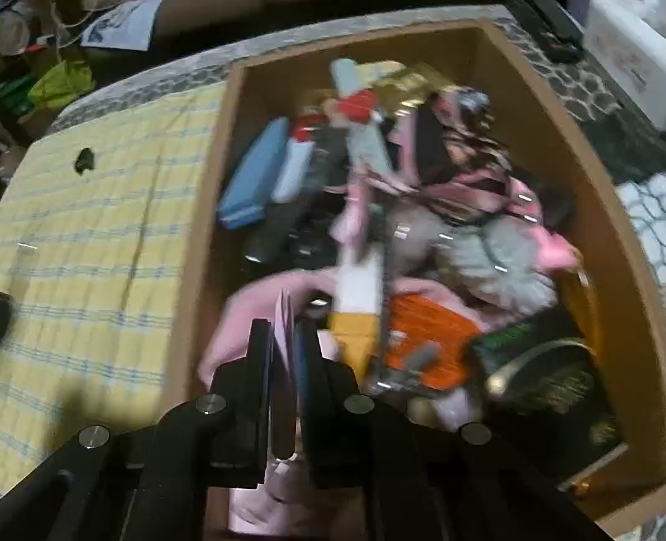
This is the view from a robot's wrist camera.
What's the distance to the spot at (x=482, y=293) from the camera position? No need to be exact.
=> 17 cm.
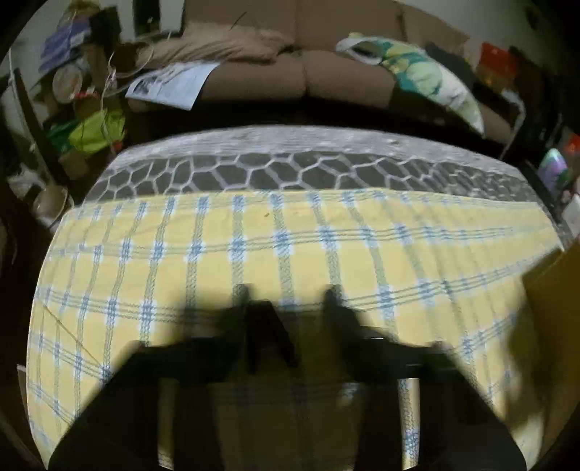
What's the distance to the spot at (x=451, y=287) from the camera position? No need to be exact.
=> 13 cm.
